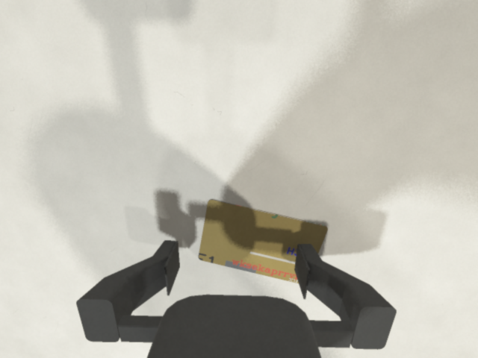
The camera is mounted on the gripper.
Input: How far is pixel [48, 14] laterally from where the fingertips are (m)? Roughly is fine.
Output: left: 0.11
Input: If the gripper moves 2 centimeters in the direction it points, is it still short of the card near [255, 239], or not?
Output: Nope.
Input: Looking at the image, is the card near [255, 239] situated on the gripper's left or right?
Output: right
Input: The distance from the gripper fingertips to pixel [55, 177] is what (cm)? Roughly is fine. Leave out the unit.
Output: 14
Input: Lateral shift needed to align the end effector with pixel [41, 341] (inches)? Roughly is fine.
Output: left: 8
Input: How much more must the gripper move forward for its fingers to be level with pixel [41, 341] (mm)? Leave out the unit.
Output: 31
